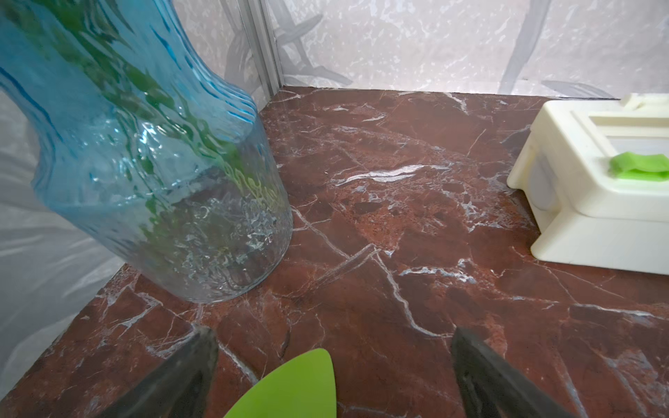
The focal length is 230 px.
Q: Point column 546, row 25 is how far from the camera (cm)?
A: 30 centimetres
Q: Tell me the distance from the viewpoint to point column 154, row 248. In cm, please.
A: 14 centimetres
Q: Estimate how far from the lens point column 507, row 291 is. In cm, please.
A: 17 centimetres
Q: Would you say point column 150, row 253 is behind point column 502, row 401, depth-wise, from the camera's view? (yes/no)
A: yes
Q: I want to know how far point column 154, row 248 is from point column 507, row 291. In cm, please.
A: 24 centimetres
